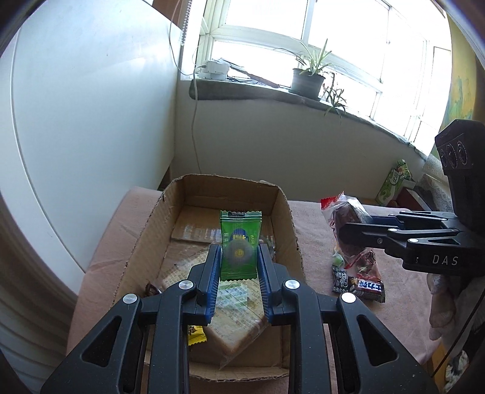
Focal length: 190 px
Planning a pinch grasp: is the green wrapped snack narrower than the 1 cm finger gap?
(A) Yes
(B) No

(B) No

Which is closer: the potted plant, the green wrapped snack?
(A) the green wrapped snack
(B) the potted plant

(A) the green wrapped snack

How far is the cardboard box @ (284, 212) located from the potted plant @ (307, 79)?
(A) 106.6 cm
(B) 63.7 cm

(B) 63.7 cm

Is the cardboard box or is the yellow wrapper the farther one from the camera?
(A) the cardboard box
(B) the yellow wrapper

(A) the cardboard box

